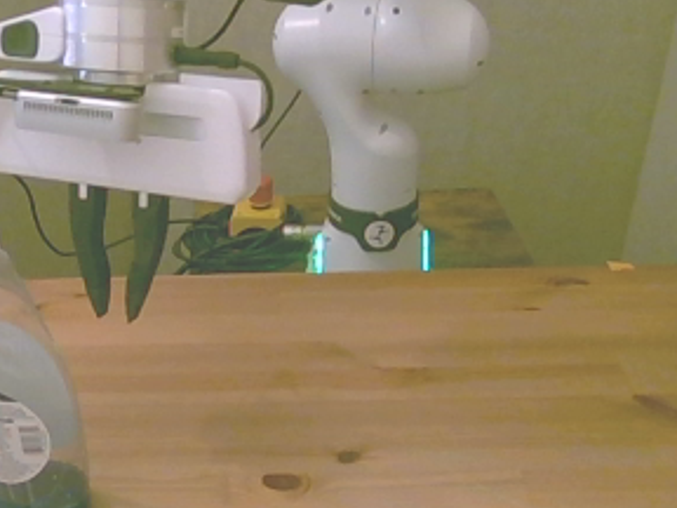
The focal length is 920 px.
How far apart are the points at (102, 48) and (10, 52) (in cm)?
7.5
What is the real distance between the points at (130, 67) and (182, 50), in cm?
4.0
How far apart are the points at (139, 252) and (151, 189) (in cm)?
4.7
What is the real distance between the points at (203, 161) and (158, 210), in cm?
5.3
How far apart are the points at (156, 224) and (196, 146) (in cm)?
6.7
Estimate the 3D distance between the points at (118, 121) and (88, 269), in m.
0.11
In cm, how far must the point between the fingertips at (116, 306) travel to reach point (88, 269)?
3.6
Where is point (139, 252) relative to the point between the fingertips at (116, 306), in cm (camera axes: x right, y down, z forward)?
2.1, -3.7, -3.5
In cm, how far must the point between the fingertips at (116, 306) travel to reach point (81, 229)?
6.4
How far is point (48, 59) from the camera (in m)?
0.60
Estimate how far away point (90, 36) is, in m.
0.57
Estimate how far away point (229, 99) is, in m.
0.58
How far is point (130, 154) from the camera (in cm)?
61.7
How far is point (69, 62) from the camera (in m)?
0.59
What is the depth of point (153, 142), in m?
0.61
